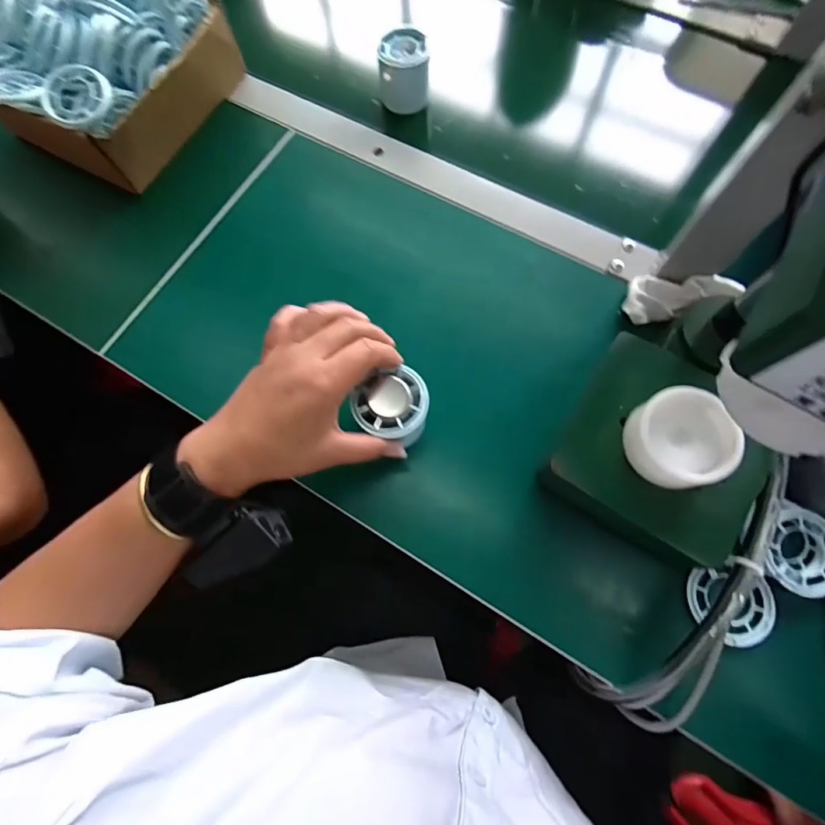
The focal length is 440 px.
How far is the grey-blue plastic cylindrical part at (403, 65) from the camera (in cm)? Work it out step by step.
Endpoints: (403, 26), (403, 115)
Real span ~ 9.1 cm
Span in the image = 115 - 26 = 89 px
Depth = focal length * real span / span in the image = 440 * 9.1 / 89 = 45.0 cm
